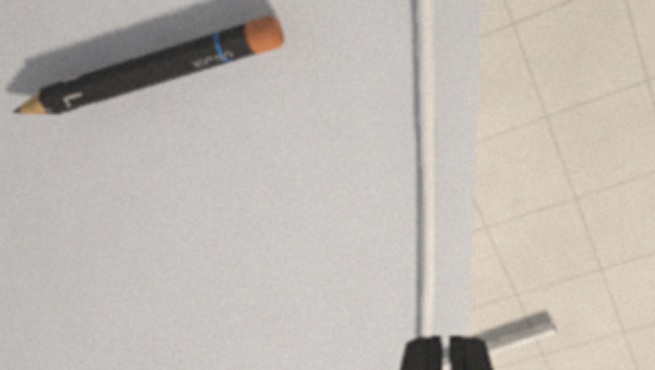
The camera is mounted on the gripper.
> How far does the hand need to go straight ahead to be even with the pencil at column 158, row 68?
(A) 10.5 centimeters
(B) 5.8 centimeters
(A)
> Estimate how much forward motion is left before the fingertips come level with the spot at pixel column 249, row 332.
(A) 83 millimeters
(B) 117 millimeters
(B)
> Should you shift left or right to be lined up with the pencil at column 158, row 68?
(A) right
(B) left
(B)
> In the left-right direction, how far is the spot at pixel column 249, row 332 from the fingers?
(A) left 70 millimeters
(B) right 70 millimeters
(A)
